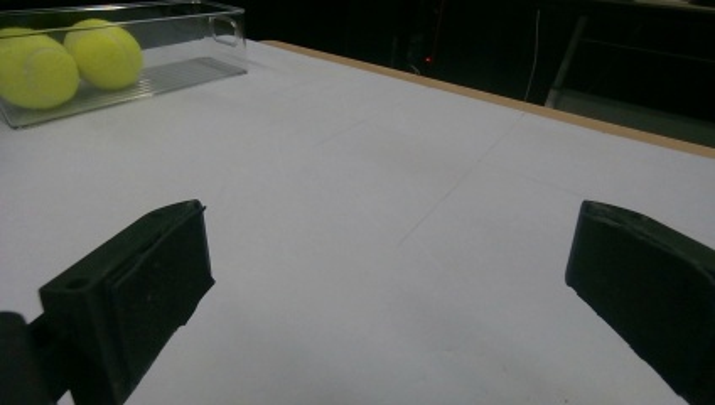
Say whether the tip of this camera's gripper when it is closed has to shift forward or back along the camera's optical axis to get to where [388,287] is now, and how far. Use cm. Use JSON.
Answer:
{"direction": "forward", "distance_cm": 7.6}

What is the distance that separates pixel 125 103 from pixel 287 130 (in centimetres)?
17.2

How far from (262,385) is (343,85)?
37.9 cm

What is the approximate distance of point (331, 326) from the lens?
168 mm

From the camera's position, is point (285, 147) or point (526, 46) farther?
point (526, 46)

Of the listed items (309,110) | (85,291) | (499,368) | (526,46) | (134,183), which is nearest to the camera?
(85,291)

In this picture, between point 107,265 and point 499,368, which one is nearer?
point 107,265

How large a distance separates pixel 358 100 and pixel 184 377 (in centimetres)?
33.2

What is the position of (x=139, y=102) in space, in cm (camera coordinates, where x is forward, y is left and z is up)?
(36.7, 21.9, 10.2)

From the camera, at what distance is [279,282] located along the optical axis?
0.613ft

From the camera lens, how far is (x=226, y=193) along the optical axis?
24.9 cm

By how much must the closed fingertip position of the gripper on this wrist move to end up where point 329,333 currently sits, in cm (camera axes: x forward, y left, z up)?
(5.2, 2.1, -5.0)

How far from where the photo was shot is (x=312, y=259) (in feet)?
0.665

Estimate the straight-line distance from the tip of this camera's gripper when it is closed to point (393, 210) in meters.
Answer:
0.132

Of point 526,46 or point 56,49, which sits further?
point 526,46

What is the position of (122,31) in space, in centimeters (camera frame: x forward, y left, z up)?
(33.2, 21.4, 15.8)

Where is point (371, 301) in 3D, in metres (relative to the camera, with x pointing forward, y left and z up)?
(0.181, -0.008, -0.048)

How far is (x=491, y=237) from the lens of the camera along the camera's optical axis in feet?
0.746

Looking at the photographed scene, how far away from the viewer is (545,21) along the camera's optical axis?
141.0 centimetres

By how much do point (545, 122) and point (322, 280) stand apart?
1.072ft

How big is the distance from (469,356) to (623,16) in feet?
3.799

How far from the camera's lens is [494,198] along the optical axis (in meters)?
0.265

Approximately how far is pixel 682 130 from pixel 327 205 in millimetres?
1648

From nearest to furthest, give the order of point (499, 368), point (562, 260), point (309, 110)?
point (499, 368) → point (562, 260) → point (309, 110)

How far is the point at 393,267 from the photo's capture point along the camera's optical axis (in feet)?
0.659

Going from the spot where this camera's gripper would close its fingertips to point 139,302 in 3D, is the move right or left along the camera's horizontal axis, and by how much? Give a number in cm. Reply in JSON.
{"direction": "left", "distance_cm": 4.8}

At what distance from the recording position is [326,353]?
0.157 m
